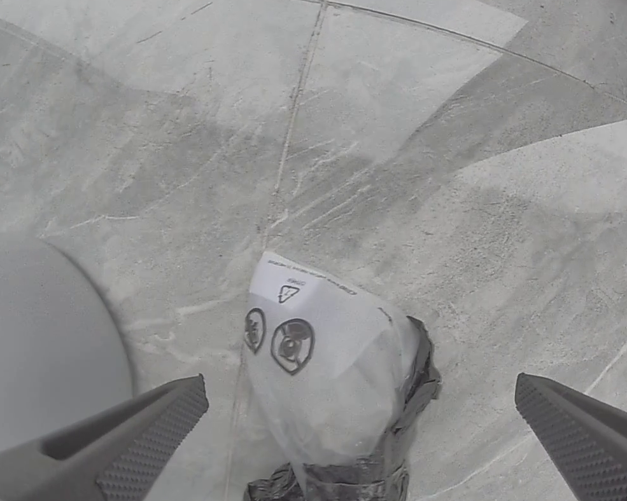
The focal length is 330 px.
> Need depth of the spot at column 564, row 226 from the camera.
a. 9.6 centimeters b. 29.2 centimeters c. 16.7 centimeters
c.
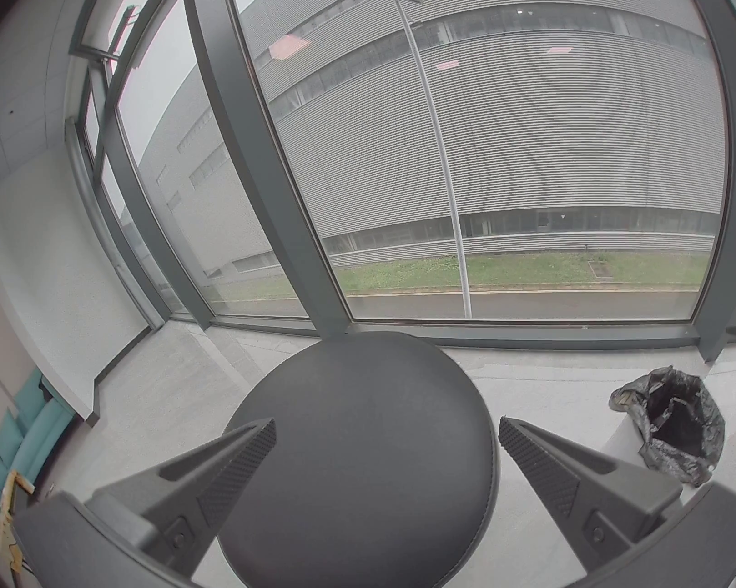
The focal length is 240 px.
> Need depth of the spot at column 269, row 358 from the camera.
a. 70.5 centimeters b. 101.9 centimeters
b.
